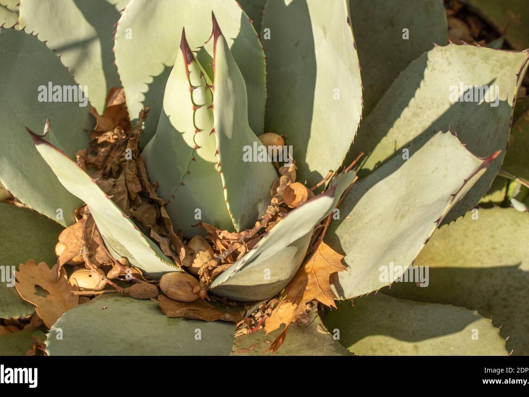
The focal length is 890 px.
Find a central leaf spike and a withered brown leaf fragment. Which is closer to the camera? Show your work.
Central leaf spike: pixel (207, 144), depth ≈ 55.9 cm
Withered brown leaf fragment: pixel (307, 289), depth ≈ 61.6 cm
Depths: 55.9 < 61.6
Closer: central leaf spike
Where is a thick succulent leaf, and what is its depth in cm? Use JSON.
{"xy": [237, 139], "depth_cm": 55.8}
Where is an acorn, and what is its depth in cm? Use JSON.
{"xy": [179, 286], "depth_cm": 58.3}
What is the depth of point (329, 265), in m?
0.609
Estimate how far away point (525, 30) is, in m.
0.804
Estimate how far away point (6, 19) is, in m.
0.689
